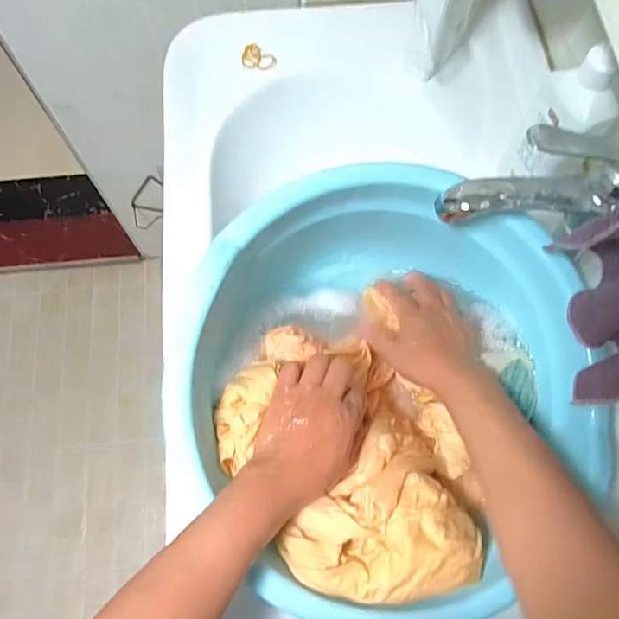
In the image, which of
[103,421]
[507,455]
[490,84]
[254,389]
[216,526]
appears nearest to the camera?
[216,526]

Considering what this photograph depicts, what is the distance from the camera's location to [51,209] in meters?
1.397

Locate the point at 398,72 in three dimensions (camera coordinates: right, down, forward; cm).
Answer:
(11.6, -30.9, 65.2)

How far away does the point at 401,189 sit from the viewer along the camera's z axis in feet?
1.465

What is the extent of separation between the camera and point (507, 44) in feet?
2.117

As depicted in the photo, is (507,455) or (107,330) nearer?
(507,455)

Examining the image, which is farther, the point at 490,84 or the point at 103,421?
the point at 103,421

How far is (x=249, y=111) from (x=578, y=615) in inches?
23.76

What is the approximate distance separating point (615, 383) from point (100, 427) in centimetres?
120.5

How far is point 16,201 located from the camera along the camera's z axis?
1.421 m

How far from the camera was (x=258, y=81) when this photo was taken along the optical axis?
656mm

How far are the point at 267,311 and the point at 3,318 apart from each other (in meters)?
1.134

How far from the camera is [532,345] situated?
49.2 centimetres

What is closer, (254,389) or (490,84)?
(254,389)

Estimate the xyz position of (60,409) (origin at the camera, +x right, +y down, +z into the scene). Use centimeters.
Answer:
(-64.5, 26.0, 123.8)

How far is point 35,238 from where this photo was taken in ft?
4.415

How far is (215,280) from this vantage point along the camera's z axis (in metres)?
0.392

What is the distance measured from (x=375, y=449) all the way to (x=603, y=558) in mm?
180

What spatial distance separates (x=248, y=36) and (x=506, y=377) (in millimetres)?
528

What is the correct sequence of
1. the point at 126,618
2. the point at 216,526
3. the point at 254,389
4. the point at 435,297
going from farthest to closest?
the point at 435,297 > the point at 254,389 > the point at 216,526 > the point at 126,618

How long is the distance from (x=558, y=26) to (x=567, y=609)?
0.634 m

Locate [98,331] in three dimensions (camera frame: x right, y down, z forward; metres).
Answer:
(-0.576, 0.061, 1.319)

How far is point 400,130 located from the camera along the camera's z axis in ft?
2.106
